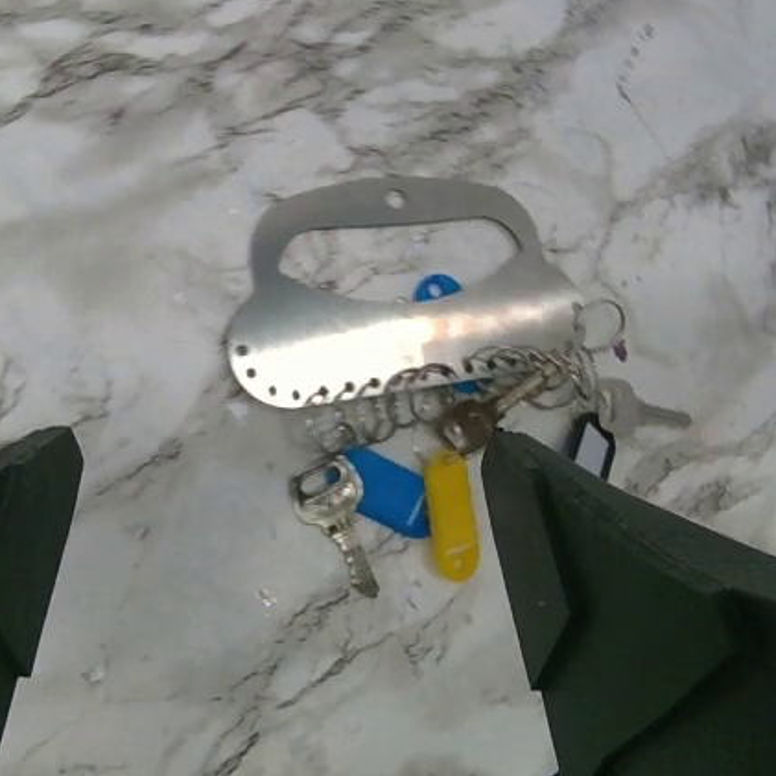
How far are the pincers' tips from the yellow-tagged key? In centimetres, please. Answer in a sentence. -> Right now, the yellow-tagged key is 13.6 cm from the gripper tips.
